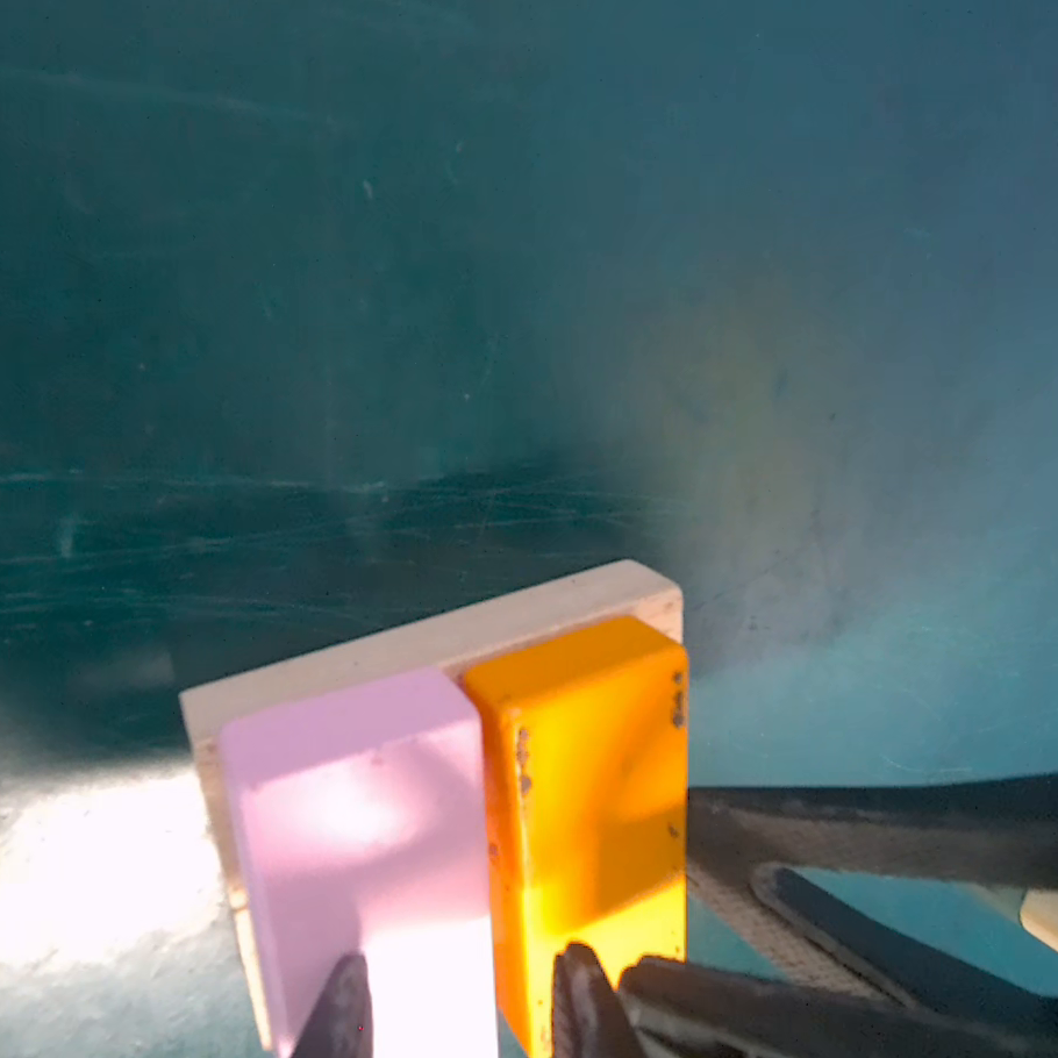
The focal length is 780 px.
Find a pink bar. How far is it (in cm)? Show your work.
Pixel: (355, 772)
Edge pixels: (257, 940), (488, 897)
Size in the image = sqrt((488 - 257)**2 + (940 - 897)**2) = 235 px
Physical size ~ 2.9 cm
Distance from the camera = focal length * physical size / size in the image = 780 * 2.9 / 235 = 9.6 cm
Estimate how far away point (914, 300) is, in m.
0.15
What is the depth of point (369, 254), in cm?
10.4
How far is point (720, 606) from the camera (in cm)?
14.9
